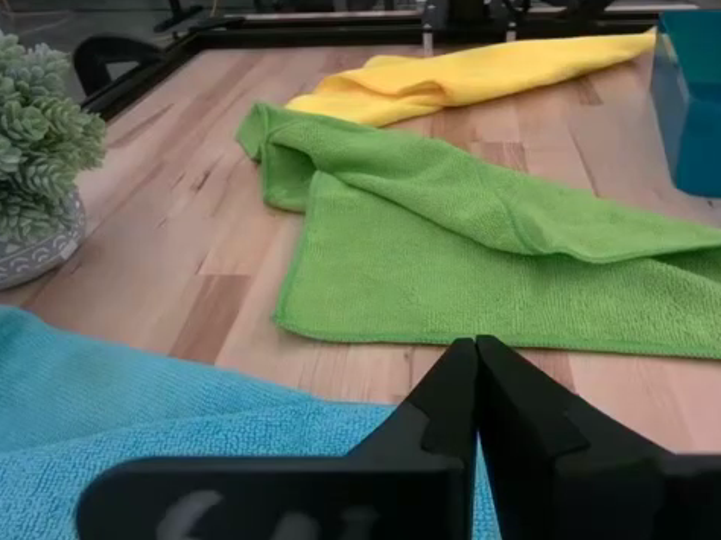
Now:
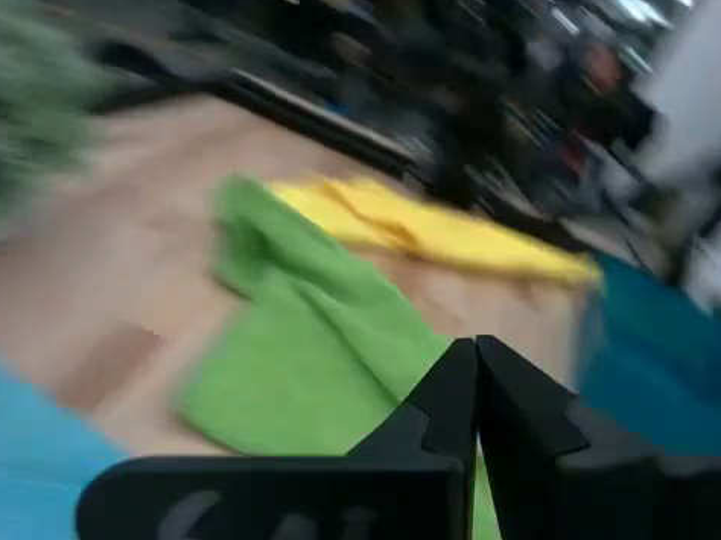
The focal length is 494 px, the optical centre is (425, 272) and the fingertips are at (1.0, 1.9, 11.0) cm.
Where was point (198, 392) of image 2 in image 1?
[292, 307]
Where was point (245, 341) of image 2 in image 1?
[317, 248]
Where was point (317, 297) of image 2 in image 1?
[367, 183]
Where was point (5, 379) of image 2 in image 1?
[128, 355]
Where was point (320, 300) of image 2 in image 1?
[371, 184]
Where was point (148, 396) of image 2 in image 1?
[252, 326]
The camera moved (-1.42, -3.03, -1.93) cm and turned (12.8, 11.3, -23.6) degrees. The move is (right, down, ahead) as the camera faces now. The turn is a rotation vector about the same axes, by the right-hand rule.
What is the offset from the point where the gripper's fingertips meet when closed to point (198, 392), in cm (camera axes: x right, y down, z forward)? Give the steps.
Match in image 1: (292, 307)
Lens distortion: small
With the camera's turn undone = (292, 307) rotated by (-12.8, -11.3, 23.6) degrees = (149, 341)
Disparity in y = 341 - 392 = -51 px
Pixels from centre = 341 - 272 = 69 px
Depth = (focal length · move down - pixels from centre · move ahead) / disparity = (494 · (-3.03) - 69 · (-1.93)) / (-51) = (-1496.82 - (-133.17)) / (-51) = -1363.65 / (-51) = 26.7 cm
Right of the camera ≈ -12.4 cm
Down from the camera ≈ 6.6 cm
Offset = (right, down, depth) - fingertips = (-12.4, 6.6, 26.7) - (1.0, 1.9, 11.0) = (-13.4, 4.7, 15.7) cm
Is that point where the fingertips would close? no
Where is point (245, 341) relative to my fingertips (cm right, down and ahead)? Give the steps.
Match in image 1: (317, 248)
Lens distortion: small
With the camera's turn undone = (317, 248) rotated by (-12.8, -11.3, 23.6) degrees = (208, 293)
Disparity in y = 293 - 341 = -48 px
Pixels from centre = 293 - 272 = 21 px
Depth = (focal length · move down - pixels from centre · move ahead) / disparity = (494 · (-3.03) - 21 · (-1.93)) / (-48) = (-1496.82 - (-40.53)) / (-48) = -1456.29 / (-48) = 30.3 cm
Right of the camera = (x - centre x) · depth / focal length = (245 - 425) · 30.3 / 494 = -11.0 cm
Down from the camera = (y - centre y) · depth / focal length = (341 - 272) · 30.3 / 494 = 4.2 cm
Offset = (right, down, depth) - fingertips = (-11.0, 4.2, 30.3) - (1.0, 1.9, 11.0) = (-12.0, 2.3, 19.3) cm
Is that point where the fingertips would close? no
